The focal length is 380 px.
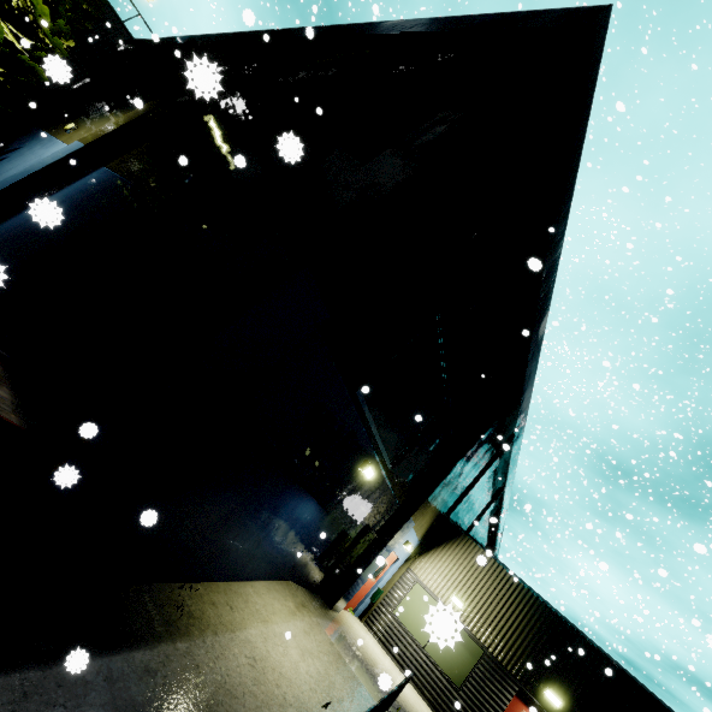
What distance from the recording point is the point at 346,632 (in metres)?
10.6

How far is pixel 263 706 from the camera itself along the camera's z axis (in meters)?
5.56

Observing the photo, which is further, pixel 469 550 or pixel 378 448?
pixel 469 550

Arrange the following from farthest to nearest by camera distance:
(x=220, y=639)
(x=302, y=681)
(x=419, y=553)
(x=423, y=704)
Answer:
1. (x=419, y=553)
2. (x=423, y=704)
3. (x=302, y=681)
4. (x=220, y=639)

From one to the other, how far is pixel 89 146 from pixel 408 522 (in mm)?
14263

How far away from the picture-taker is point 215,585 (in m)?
7.19

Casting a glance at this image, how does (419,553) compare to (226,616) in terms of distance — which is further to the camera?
(419,553)

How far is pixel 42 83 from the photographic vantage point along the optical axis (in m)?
18.7

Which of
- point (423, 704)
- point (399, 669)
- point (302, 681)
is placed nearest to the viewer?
point (302, 681)

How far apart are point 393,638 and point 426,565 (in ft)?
8.73

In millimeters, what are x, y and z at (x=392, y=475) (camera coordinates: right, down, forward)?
(1036, 3380, 10784)

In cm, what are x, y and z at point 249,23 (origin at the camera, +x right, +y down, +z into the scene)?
(-117, -365, 425)

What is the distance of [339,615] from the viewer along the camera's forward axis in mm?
11570

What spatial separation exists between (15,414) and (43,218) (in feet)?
5.64

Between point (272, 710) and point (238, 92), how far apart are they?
14.9 meters

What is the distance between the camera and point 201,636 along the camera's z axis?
5846mm

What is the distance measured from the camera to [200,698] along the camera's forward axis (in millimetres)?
4939

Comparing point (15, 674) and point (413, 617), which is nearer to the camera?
point (15, 674)

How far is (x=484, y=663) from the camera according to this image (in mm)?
12693

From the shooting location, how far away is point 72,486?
383cm

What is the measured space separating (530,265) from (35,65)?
17087mm

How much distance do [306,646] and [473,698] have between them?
8413mm

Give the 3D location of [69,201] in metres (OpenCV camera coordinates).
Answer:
(-7.03, -3.77, 9.38)
